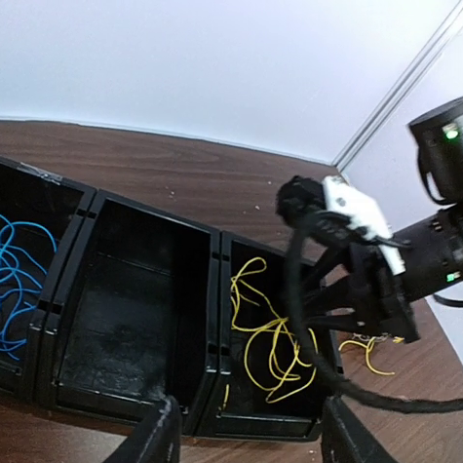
Which way along the left-right axis of the frame is the hand from the black three-compartment bin @ <266, 418>?
Left
The black three-part bin @ <126, 328> is fixed in place; which horizontal direction should the black three-compartment bin @ <266, 418> be shifted to reach it?
Left
With this view, which vertical direction should the gripper go to line up with the black plastic divided bin @ <13, 189>?
Up
On the screen, to get to the black three-compartment bin @ <266, 418>, which vertical direction does the black three-part bin @ <126, 328> need to take?
Down
In the wrist camera image, does the black plastic divided bin @ <13, 189> need to be moved right or left to be at the black three-compartment bin @ <266, 418>?
Right
